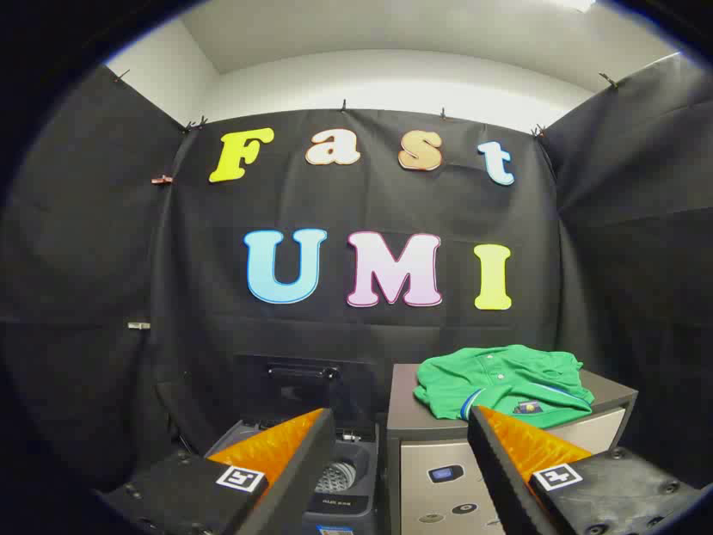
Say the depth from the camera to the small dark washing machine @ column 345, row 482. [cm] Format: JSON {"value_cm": 43.9}
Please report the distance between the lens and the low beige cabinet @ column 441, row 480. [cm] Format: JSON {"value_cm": 25.9}
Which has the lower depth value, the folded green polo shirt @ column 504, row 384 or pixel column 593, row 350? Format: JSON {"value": "folded green polo shirt @ column 504, row 384"}
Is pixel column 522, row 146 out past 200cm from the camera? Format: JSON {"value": false}
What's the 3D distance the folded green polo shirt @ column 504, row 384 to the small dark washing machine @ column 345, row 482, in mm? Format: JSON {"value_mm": 429}
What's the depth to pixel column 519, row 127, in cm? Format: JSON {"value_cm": 115.0}
